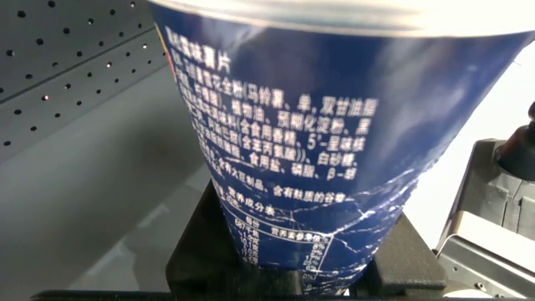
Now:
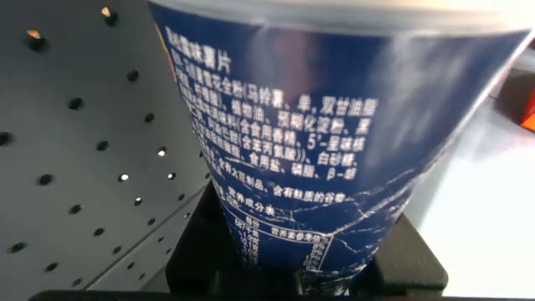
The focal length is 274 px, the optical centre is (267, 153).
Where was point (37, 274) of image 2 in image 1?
[1, 52]
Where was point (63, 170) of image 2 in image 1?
out of view
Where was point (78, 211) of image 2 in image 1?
[23, 16]
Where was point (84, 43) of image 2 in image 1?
out of view
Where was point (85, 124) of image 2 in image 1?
out of view
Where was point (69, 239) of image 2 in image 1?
[19, 36]
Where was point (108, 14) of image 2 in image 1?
out of view
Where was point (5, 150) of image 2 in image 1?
out of view
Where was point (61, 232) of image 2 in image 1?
[13, 26]
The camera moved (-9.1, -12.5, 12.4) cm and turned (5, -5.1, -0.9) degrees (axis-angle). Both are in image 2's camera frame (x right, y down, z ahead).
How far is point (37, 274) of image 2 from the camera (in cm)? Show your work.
Match in image 1: (1, 52)
Lens distortion: small
Without the rotation = (1, 52) rotated by (-5, 5.1, 0.9) degrees = (52, 81)
Shift in y = 81 − 274 = -193 px
Pixels from centre = 81 − 153 = -72 px
Depth = (focal length × move down − pixels from centre × move ahead) ÷ shift = (274 × (-12.5) − (-72) × 12.4) ÷ (-193) = (-3425 − (-892.8)) ÷ (-193) = -2532.2 ÷ (-193) = 13.1 cm
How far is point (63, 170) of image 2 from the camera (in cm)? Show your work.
Match in image 1: out of view, so can't triangulate
Depth by eye ≈ 11.2 cm
